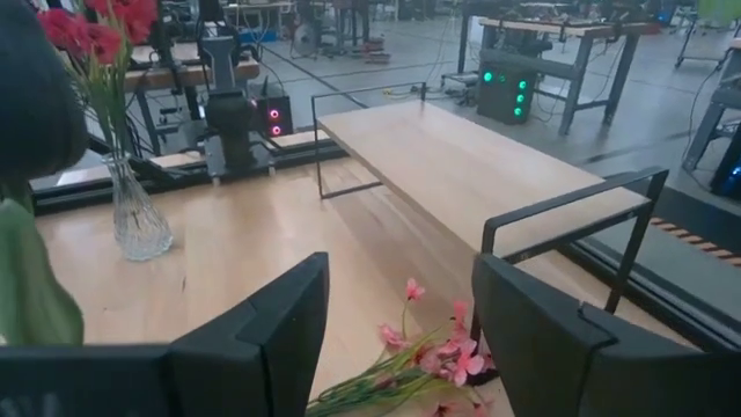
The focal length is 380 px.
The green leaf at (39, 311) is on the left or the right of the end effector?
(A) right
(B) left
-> B
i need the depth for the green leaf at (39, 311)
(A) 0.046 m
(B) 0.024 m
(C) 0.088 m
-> C
